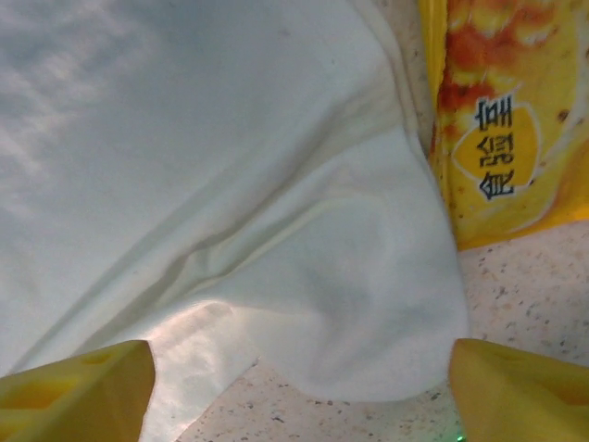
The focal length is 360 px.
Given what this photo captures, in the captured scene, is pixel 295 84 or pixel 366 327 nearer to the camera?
pixel 295 84

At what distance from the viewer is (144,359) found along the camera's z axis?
0.089 meters

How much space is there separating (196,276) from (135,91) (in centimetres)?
7.6

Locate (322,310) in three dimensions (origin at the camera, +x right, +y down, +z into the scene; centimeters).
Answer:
(1.2, 3.8, 15.4)

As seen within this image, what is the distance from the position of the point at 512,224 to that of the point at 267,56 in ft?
0.332

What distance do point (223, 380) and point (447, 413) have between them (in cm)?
10.4

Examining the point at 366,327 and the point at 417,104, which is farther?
the point at 366,327

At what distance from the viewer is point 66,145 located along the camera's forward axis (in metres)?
0.142

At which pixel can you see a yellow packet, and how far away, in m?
(498, 91), 0.107 m

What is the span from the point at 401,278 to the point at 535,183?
0.059m

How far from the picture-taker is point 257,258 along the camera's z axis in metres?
0.149

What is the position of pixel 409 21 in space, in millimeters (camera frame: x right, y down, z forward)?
(39, -67, 121)

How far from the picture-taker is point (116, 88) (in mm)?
134

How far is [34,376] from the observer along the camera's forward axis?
7.2 centimetres

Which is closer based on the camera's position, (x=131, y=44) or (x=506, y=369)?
(x=506, y=369)

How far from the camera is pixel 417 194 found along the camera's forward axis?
0.445 feet

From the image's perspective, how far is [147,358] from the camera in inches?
3.60

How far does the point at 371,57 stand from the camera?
0.409ft
